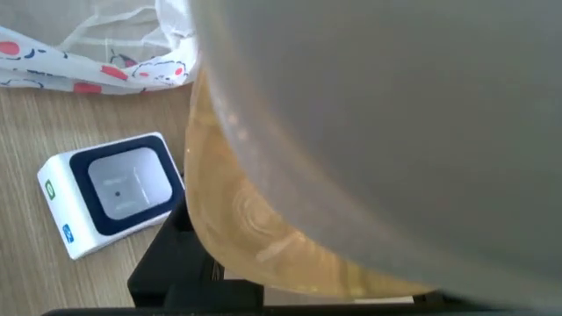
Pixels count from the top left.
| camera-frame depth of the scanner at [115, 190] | 28.1cm. |
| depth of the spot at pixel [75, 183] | 26.0cm. |
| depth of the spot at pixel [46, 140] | 30.3cm. |
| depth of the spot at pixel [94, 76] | 30.0cm. |
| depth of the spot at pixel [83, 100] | 34.4cm. |
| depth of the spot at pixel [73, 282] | 27.7cm. |
